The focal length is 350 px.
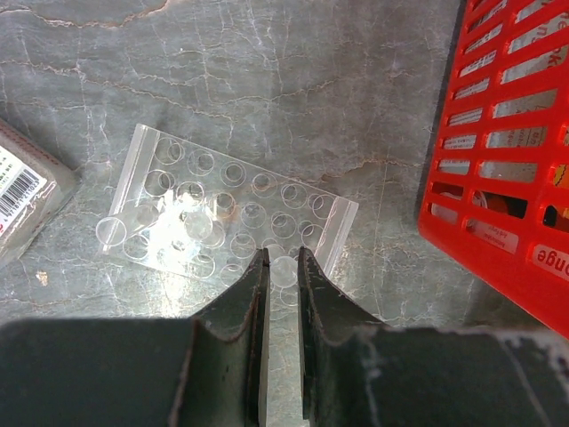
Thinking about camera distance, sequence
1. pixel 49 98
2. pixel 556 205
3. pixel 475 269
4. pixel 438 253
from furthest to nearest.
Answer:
pixel 438 253, pixel 49 98, pixel 475 269, pixel 556 205

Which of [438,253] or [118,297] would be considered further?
[438,253]

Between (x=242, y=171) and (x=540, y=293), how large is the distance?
0.17 metres

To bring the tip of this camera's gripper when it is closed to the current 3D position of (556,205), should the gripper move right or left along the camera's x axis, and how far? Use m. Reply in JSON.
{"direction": "right", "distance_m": 0.100}

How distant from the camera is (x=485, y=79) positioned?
187 mm

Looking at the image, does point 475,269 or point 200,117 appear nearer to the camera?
point 475,269

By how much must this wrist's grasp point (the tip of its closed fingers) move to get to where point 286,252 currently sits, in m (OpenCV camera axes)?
(0.000, 0.006, 0.088)

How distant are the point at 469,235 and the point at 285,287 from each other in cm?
12.3

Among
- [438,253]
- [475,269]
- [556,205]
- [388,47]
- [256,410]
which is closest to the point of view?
[256,410]

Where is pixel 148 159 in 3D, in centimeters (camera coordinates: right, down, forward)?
(-8.9, -3.5, 21.9)

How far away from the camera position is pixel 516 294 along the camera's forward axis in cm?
14.0

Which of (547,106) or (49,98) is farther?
(49,98)

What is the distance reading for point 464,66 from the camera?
0.21m

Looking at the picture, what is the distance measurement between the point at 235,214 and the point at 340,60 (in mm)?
123

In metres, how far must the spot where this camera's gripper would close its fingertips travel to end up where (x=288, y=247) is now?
0.09

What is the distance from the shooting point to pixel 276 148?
0.23 metres

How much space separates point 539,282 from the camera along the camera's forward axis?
0.13 meters

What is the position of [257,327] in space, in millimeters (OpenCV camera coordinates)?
(-7, 25, 77)

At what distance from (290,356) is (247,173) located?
0.14 meters

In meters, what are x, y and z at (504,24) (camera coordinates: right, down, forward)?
(0.109, -0.097, 0.176)

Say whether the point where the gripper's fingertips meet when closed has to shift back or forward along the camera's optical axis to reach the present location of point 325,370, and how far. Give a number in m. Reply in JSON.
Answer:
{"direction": "back", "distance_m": 0.097}

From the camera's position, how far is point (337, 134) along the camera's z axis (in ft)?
0.77

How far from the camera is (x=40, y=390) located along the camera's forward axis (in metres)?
0.03

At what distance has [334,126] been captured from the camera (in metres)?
0.23

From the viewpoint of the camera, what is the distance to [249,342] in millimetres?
62

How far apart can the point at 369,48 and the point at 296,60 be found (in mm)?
50

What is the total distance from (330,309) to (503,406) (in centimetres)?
5.6
